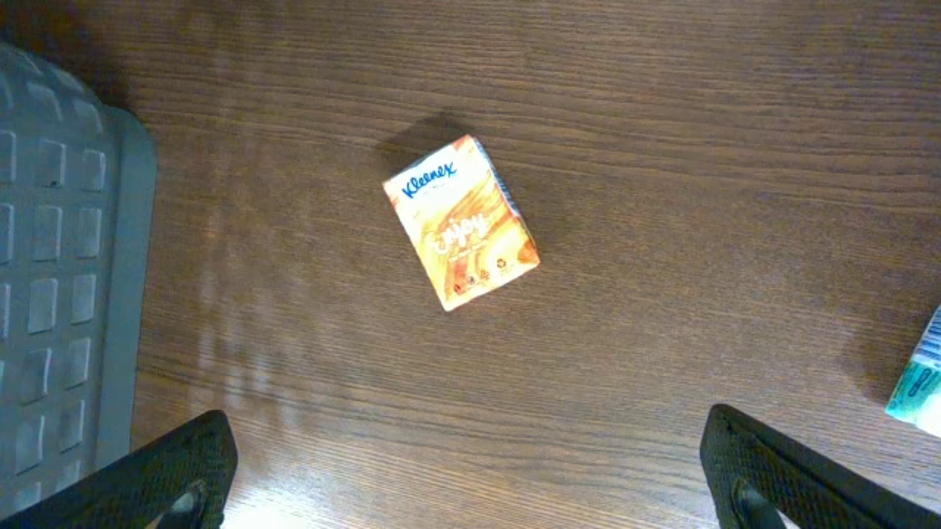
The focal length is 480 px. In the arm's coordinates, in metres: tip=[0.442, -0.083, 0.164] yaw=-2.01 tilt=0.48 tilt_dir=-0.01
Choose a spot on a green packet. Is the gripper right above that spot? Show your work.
Green packet: pixel (913, 406)
Spot straight below the gripper: (534, 321)
Gap right in the picture ~ 0.169 m
Gap up in the picture ~ -0.029 m
Picture right, in the arm's axes = (cos(yaw), sin(yaw)) = (cos(-2.01), sin(-2.01)) = (-0.425, -0.905)
Picture up, in the arm's axes = (-sin(yaw), cos(yaw)) = (0.905, -0.425)
Move = gap right * picture right + gap up * picture up = 0.169 * (-0.425, -0.905) + (-0.029) * (0.905, -0.425) = (-0.098, -0.141) m
Target = tip + move = (0.442, -0.083) + (-0.098, -0.141) = (0.344, -0.224) m
Distance to move = sqrt((-0.098)**2 + (-0.141)**2) = 0.172 m
Lined up (within 0.02 m)? 0.172 >= 0.02, so no
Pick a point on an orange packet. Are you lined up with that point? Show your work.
Orange packet: pixel (452, 203)
Spot straight below the gripper: (534, 321)
Gap right in the picture ~ -0.040 m
Gap up in the picture ~ 0.061 m
Picture right, in the arm's axes = (cos(yaw), sin(yaw)) = (cos(-2.01), sin(-2.01)) = (-0.425, -0.905)
Picture up, in the arm's axes = (-sin(yaw), cos(yaw)) = (0.905, -0.425)
Move = gap right * picture right + gap up * picture up = -0.040 * (-0.425, -0.905) + 0.061 * (0.905, -0.425) = (0.072, 0.010) m
Target = tip + move = (0.442, -0.083) + (0.072, 0.010) = (0.514, -0.073) m
Distance to move = sqrt(0.072**2 + 0.010**2) = 0.073 m
Lined up (within 0.02 m)? 0.073 >= 0.02, so no
